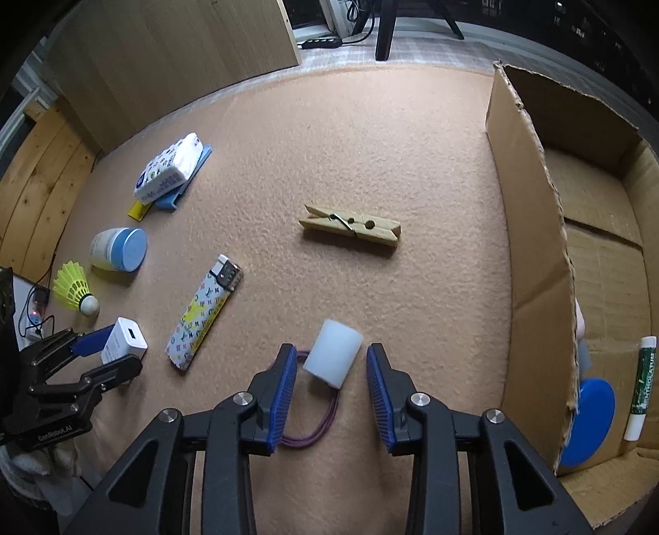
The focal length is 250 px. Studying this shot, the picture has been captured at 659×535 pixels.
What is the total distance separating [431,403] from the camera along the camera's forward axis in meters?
0.072

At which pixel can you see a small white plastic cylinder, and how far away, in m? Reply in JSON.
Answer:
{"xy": [334, 358], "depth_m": 0.116}

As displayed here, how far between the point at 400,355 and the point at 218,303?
0.113 m

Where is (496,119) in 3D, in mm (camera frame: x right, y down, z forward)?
(112, -112, 115)

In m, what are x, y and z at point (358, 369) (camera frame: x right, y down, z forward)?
(0.014, 0.043, 0.126)

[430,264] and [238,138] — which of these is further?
[238,138]

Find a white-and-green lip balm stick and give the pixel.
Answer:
[641,387]

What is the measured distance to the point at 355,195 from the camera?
0.515 feet

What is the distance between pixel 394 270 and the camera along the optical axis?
0.137 metres

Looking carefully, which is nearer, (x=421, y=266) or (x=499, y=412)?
(x=499, y=412)

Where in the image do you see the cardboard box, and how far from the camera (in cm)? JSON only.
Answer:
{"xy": [531, 231], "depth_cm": 8.7}

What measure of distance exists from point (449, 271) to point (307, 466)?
13.5 cm

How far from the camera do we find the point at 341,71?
0.708 ft

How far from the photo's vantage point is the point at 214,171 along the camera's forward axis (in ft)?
0.672

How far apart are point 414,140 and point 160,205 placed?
0.796 ft

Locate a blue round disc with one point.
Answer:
[593,420]

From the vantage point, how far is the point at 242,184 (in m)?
0.188

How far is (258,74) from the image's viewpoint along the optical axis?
0.265 metres

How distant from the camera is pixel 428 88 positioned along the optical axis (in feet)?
0.580

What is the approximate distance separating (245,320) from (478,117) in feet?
0.805
